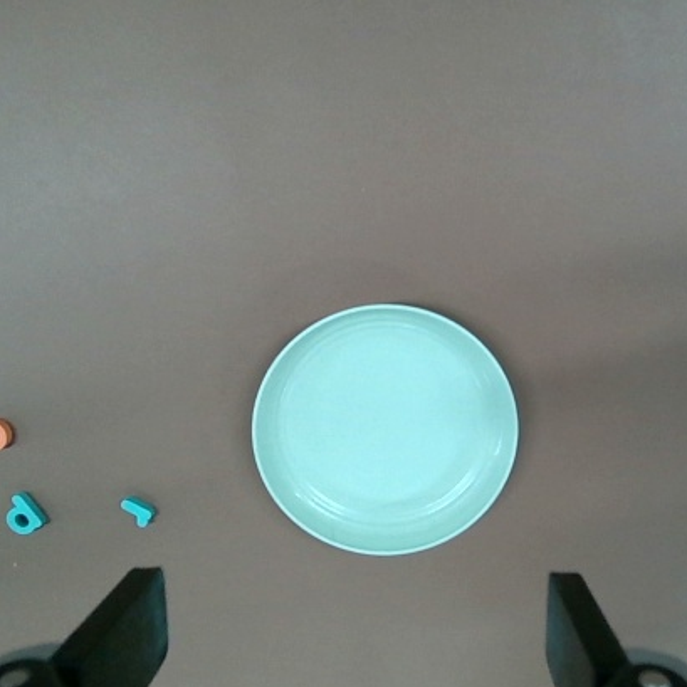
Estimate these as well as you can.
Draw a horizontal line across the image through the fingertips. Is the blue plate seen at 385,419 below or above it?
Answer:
above
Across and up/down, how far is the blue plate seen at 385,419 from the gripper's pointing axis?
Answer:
left 2 mm, down 33 mm
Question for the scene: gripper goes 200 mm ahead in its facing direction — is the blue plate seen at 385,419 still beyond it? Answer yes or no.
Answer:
yes
